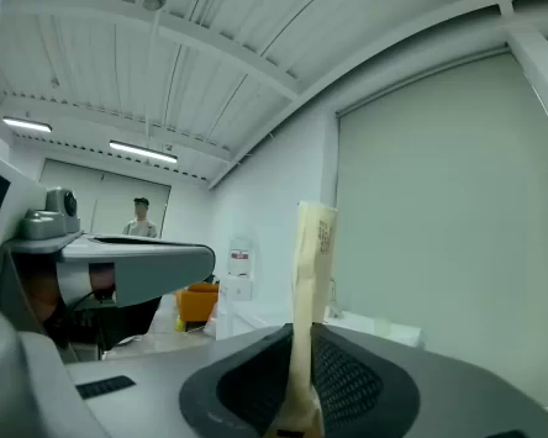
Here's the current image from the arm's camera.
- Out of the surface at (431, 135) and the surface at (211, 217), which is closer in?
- the surface at (431, 135)
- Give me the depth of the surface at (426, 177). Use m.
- around 0.93 meters
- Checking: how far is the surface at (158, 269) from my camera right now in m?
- around 0.11 meters
